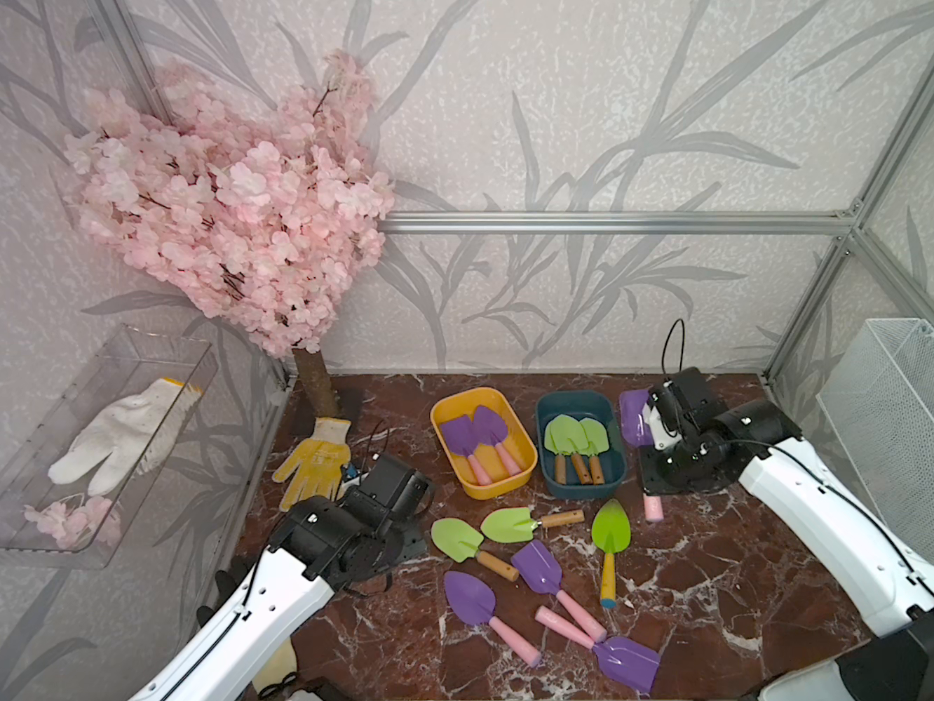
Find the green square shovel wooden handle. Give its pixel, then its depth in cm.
(555, 438), 109.5 cm
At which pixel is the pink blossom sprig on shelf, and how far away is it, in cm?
(71, 522), 60.5 cm
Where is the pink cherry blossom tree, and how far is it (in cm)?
(266, 208), 67.1 cm
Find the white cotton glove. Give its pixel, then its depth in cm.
(139, 431), 71.1 cm
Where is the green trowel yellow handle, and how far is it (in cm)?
(611, 528), 96.8 cm
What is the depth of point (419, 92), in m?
0.819
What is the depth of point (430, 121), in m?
0.848
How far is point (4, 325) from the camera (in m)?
0.593
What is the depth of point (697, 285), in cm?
110.1
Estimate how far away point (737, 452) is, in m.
0.524
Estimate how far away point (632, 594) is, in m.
0.897
